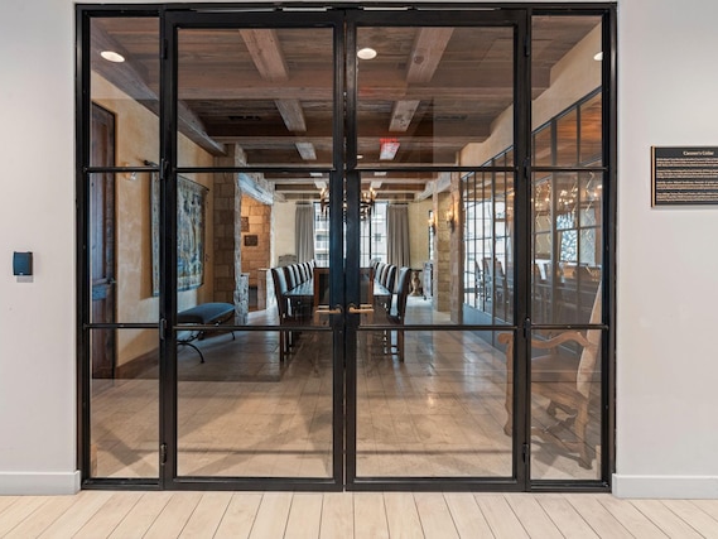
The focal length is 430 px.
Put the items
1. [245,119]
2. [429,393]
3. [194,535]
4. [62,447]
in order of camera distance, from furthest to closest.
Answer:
[429,393], [245,119], [62,447], [194,535]

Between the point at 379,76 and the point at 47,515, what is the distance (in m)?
3.03

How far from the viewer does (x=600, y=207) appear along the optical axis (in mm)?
2308

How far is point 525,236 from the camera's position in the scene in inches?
84.6

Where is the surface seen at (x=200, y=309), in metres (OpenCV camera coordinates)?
(-0.83, 0.21, 2.23)

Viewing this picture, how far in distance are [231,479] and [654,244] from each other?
2347 mm

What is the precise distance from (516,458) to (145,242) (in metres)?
2.73

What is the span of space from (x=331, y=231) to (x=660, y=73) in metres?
1.73

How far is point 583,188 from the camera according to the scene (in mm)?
2769

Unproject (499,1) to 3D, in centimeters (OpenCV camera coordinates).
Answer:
(67, -129, 209)

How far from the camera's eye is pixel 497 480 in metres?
2.15

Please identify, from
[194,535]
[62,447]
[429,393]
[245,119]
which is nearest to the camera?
[194,535]

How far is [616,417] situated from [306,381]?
2.14m

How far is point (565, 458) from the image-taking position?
2.42 m

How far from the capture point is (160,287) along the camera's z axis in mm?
2111

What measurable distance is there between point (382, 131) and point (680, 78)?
1536 mm

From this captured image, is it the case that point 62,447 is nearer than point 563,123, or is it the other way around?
point 62,447

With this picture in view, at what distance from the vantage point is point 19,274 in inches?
79.7

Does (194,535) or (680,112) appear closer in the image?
(194,535)

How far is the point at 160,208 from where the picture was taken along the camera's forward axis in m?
2.10

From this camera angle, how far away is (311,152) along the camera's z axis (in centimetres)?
228

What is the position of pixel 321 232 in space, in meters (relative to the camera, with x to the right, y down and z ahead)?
(-0.20, -0.19, 2.21)
